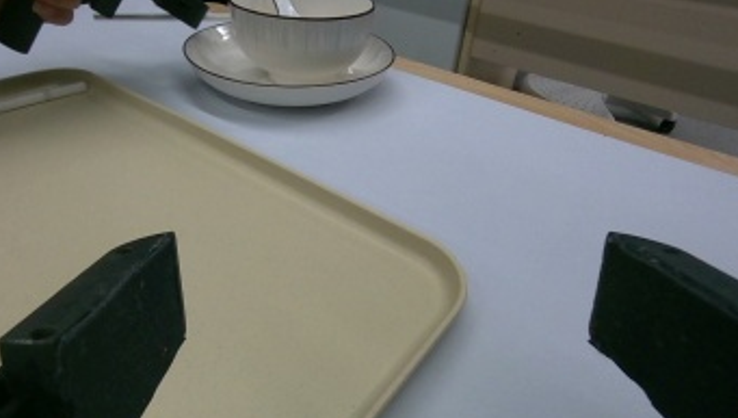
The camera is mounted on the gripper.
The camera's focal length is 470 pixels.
From this vantage point, how far off is the spot at pixel (667, 159)? (Unit: cm)
Roughly 36.3 cm
In this picture, how far from the camera is the spot at pixel (728, 373)? (Unit: cm)
Roughly 7.0 cm
The spot at pixel (563, 323) and the spot at pixel (650, 377): which is further from the camera?
The spot at pixel (563, 323)
I want to know how far the spot at pixel (648, 20) is from the camera. (Unit: cm)
Roughly 116.4 cm
Estimate depth: the spot at pixel (516, 165). (Unit: cm)
Roughly 33.4 cm
Tell me the distance between the camera and the spot at pixel (531, 247). (Unit: cm)
Roughly 26.0 cm
Give the 3D distance separating the spot at pixel (650, 377) and the spot at pixel (667, 159). (Unit: cm)
Roughly 33.2 cm
